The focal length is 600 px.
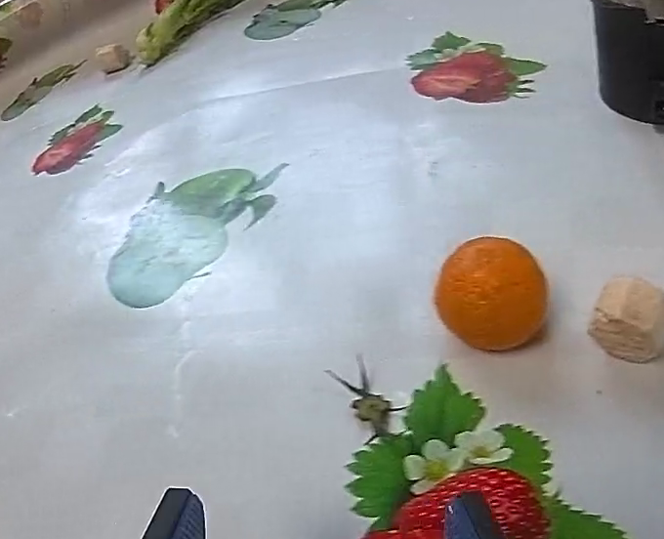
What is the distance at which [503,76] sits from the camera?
0.306m

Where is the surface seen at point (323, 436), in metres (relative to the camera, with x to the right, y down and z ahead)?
(-0.002, 0.051, 0.180)

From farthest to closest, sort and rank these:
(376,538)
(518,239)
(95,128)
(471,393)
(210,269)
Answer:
(95,128) > (210,269) > (518,239) > (471,393) > (376,538)

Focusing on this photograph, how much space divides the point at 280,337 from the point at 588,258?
4.52 inches

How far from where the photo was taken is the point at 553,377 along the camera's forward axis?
173mm

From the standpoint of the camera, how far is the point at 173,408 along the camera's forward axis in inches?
8.02

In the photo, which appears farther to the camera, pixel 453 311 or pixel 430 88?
pixel 430 88

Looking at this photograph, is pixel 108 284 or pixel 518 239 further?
pixel 108 284

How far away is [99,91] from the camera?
1.509 ft

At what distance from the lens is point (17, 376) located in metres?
0.240

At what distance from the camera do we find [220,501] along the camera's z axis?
172mm

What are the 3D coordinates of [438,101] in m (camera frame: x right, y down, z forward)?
(0.055, -0.088, 0.301)

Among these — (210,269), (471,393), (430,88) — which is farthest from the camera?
(430,88)

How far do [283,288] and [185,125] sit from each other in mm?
174

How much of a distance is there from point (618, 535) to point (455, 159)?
6.92 inches

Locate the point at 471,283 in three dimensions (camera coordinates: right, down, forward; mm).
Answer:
(41, 4, 176)

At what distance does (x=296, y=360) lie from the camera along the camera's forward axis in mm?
204

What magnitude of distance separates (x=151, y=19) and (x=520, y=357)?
20.80 inches

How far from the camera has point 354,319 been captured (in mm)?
211

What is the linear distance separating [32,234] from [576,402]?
0.299m

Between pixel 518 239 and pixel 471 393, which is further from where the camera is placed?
pixel 518 239

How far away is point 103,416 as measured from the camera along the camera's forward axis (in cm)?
21.0

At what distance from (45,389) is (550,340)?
0.197m
